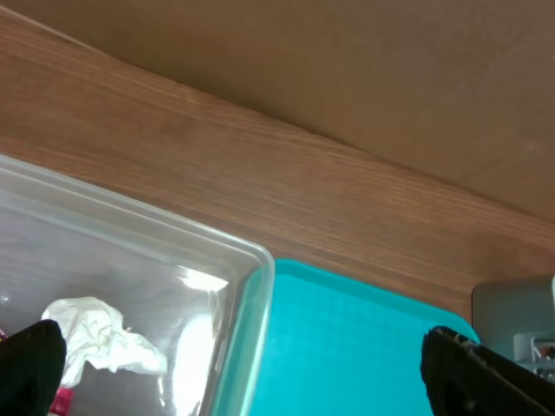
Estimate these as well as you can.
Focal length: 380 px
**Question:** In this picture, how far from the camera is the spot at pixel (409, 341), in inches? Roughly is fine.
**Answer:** 18

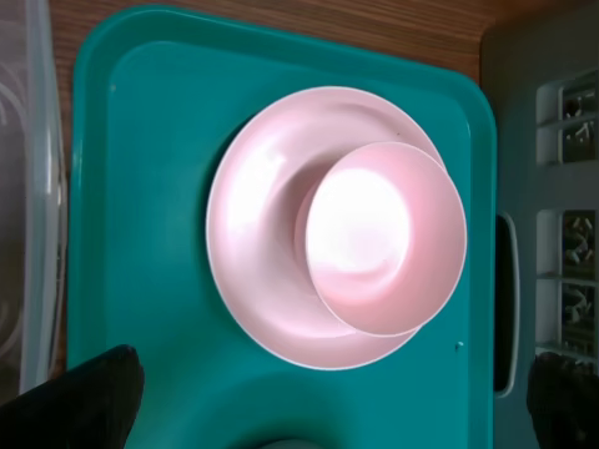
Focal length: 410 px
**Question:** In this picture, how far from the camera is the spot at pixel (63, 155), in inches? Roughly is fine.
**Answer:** 9

